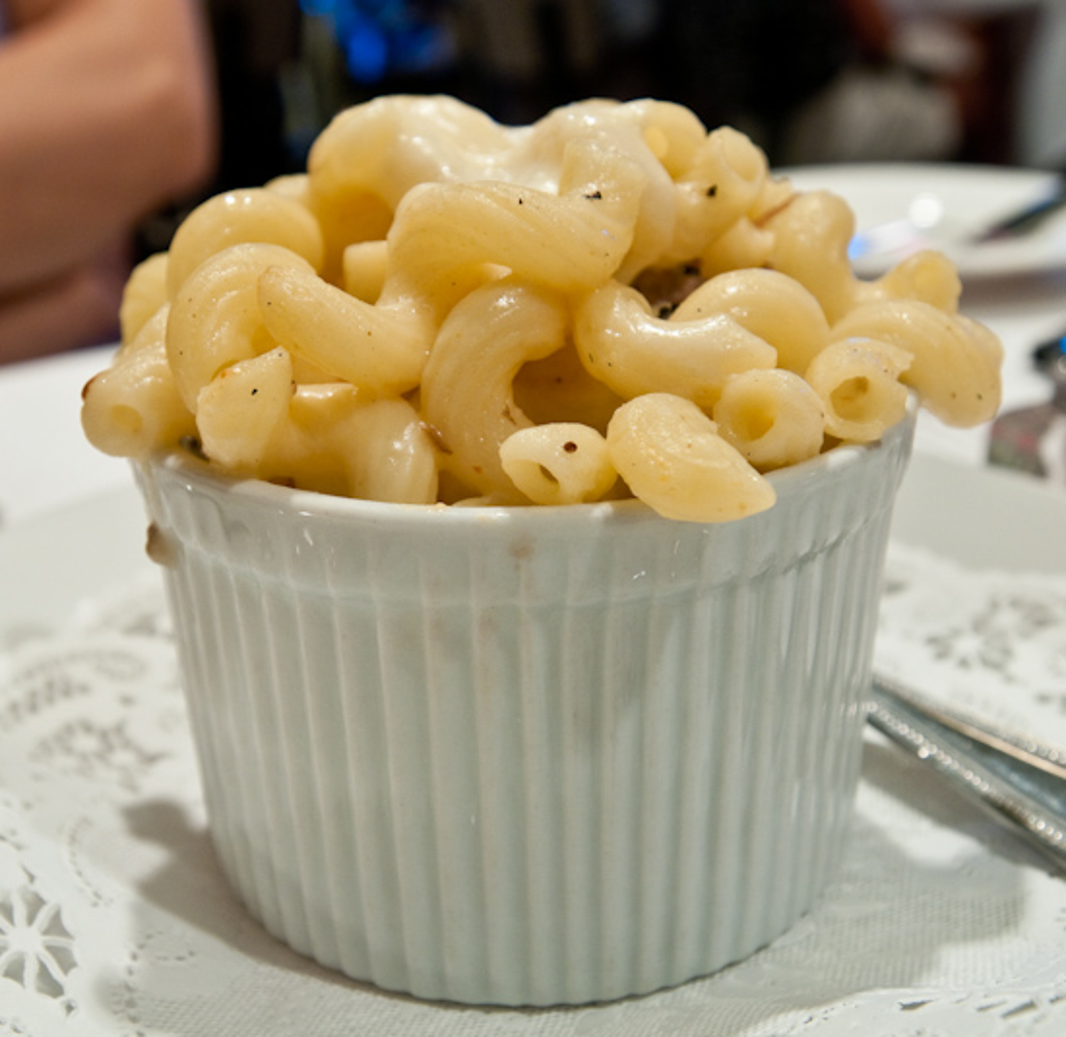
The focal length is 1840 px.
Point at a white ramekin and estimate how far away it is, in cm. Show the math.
Position in the image: (528, 722)
Edges: (196, 722), (859, 722)
Apparent size = 859 - 196 = 663 px
Real size ≈ 7.8 cm
Depth = focal length × real size / apparent size = 1840 × 7.8 / 663 = 21.6 cm
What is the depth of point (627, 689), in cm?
20.9
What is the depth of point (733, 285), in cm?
21.4
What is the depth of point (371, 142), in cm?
22.4
